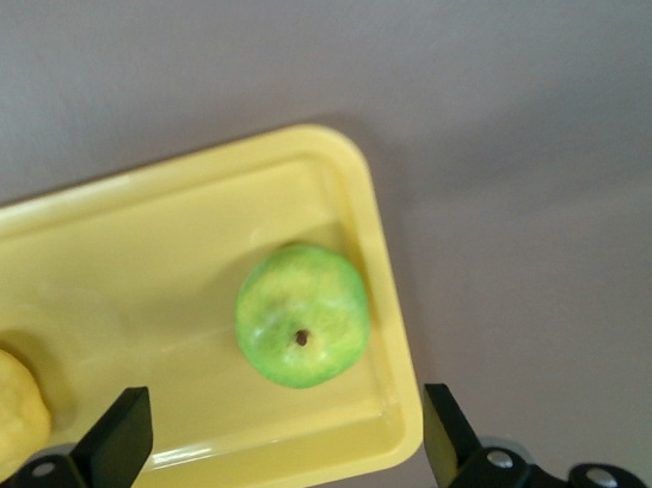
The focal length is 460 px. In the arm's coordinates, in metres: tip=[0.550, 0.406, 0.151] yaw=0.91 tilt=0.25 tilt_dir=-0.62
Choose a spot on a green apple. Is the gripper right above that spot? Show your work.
Green apple: pixel (303, 301)
Spot straight below the gripper: (295, 260)
Error right in the image ≈ 0.005 m
Error up in the image ≈ -0.014 m
Image right, in the arm's axes = (cos(yaw), sin(yaw)) = (cos(0.91), sin(0.91)) = (0.614, 0.790)
Image up, in the arm's axes = (-sin(yaw), cos(yaw)) = (-0.790, 0.614)
Move = error right · image right + error up · image up = 0.005 · (0.614, 0.790) + (-0.014) · (-0.790, 0.614) = (0.014, -0.005) m
Goal = tip + move = (0.550, 0.406) + (0.014, -0.005) = (0.564, 0.401) m
Distance to move = √(0.014² + (-0.005)²) = 0.015 m
Lined up (within 0.02 m)? 0.015 < 0.02, so yes
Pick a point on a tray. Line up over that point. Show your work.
Tray: pixel (104, 280)
Spot straight below the gripper: (295, 260)
Error right in the image ≈ -0.129 m
Error up in the image ≈ -0.029 m
Image right, in the arm's axes = (cos(yaw), sin(yaw)) = (cos(0.91), sin(0.91)) = (0.614, 0.790)
Image up, in the arm's axes = (-sin(yaw), cos(yaw)) = (-0.790, 0.614)
Move = error right · image right + error up · image up = -0.129 · (0.614, 0.790) + (-0.029) · (-0.790, 0.614) = (-0.056, -0.120) m
Goal = tip + move = (0.550, 0.406) + (-0.056, -0.120) = (0.494, 0.286) m
Distance to move = √((-0.056)² + (-0.120)²) = 0.132 m
Lined up already (within 0.02 m)? 0.132 ≥ 0.02, so no
